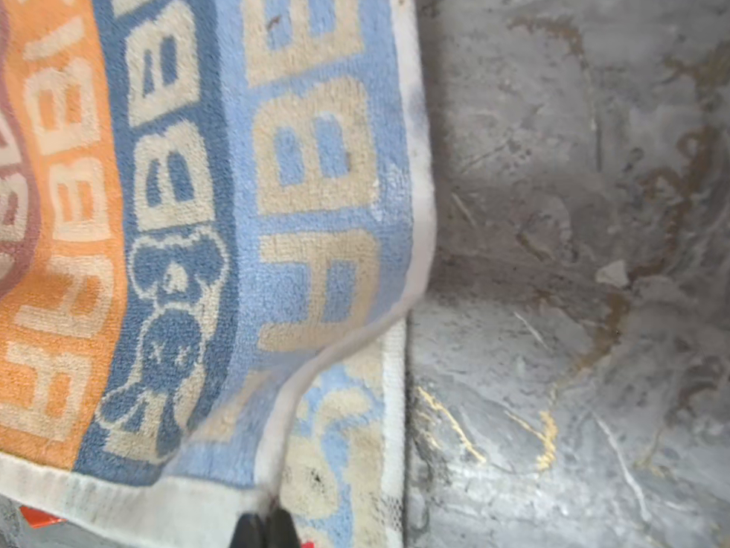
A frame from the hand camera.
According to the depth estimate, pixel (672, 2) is 0.116 m from the camera.
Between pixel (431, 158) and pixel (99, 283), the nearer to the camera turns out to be pixel (431, 158).
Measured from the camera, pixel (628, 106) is 0.122 m away.
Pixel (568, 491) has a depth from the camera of 0.140 m.
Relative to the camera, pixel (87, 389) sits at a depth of 0.189 m.
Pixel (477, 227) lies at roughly 0.139 m from the camera.
